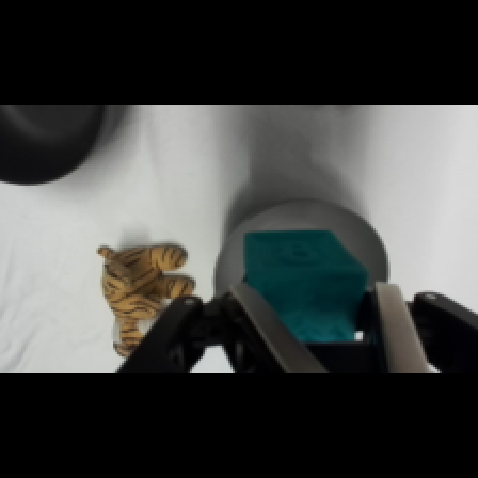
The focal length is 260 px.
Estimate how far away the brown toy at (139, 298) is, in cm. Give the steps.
Real span ~ 9.1 cm
Opposite edges: (109, 302), (191, 293)
Apparent span = sqrt((191 - 109)**2 + (302 - 293)**2) = 82 px
Depth = focal length * real span / apparent span = 260 * 9.1 / 82 = 28.9 cm
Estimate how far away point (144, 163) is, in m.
0.280
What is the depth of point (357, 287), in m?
0.116
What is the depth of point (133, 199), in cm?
29.4
